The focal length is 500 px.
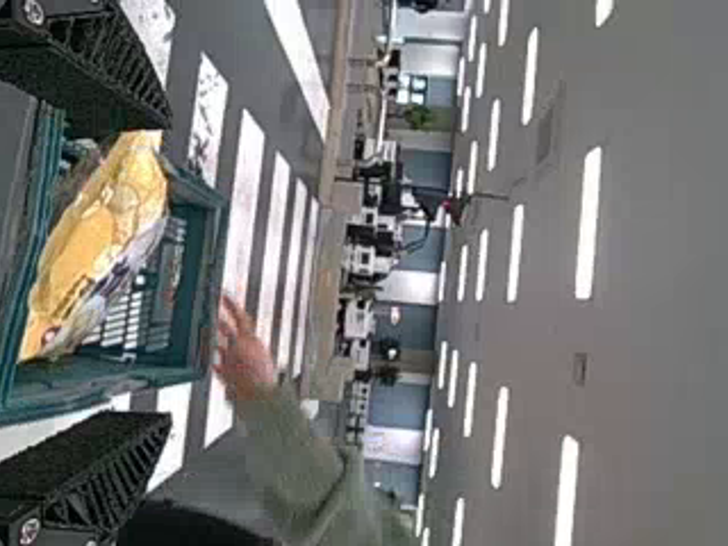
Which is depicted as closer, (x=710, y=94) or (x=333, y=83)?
(x=710, y=94)

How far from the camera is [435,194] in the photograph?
21.948 feet

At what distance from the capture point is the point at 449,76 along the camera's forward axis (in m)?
13.952

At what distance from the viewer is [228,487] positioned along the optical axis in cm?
378.2

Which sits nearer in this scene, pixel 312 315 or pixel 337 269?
pixel 312 315

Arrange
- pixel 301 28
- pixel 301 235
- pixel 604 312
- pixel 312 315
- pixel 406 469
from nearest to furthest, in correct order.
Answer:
pixel 604 312
pixel 301 28
pixel 301 235
pixel 312 315
pixel 406 469

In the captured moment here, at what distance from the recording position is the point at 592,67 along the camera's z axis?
4.544m

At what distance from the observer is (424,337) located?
14254 mm

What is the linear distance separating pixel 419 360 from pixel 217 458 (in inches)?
440.61

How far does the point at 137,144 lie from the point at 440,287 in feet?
45.777

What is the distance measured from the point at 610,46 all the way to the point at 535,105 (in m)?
2.234

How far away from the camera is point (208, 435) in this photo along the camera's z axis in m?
3.204

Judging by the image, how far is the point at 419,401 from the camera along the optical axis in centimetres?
1426.9

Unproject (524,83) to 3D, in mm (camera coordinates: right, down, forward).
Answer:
(2308, -2745, 7120)

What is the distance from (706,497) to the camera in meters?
2.396

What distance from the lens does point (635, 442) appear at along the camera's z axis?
309.2 cm

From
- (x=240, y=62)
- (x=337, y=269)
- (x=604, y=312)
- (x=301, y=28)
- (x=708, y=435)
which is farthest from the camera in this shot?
(x=337, y=269)

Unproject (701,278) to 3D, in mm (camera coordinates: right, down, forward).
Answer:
(1782, 30, 2618)

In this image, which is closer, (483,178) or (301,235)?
(301,235)

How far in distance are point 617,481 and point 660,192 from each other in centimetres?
190.6

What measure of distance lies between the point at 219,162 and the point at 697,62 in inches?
112.62

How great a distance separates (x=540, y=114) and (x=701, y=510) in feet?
16.108

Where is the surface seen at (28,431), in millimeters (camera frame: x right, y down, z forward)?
(-339, 160, 488)
